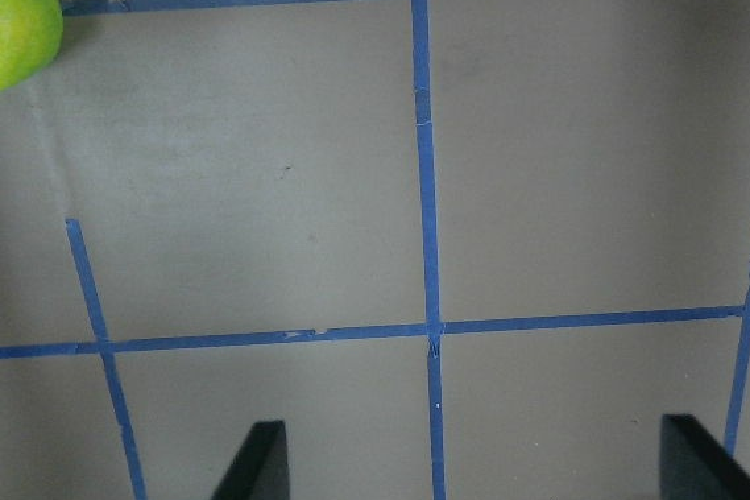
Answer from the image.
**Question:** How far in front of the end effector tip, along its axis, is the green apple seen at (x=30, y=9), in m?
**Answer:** It's 0.182 meters.

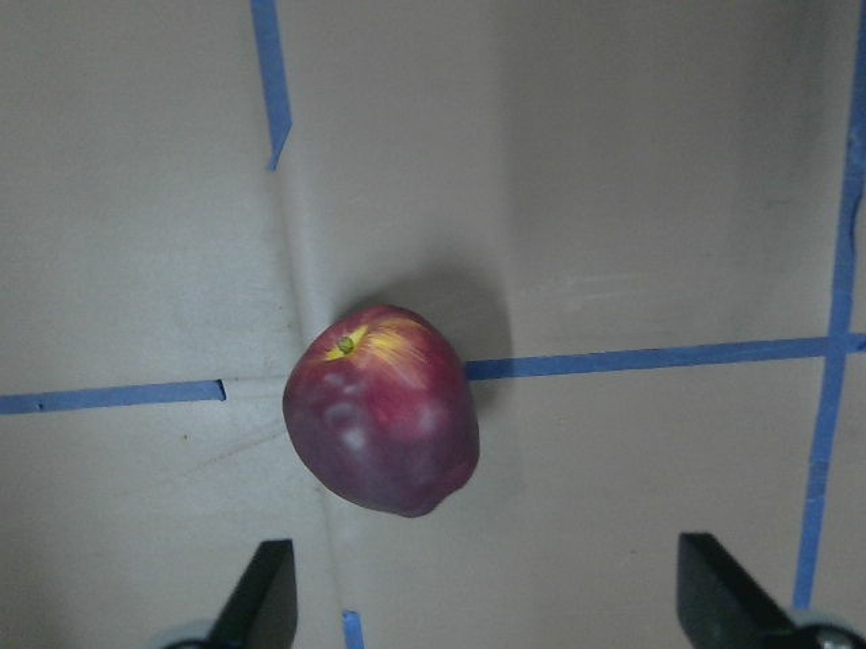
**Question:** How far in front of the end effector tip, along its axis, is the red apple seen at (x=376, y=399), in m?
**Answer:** It's 0.076 meters.

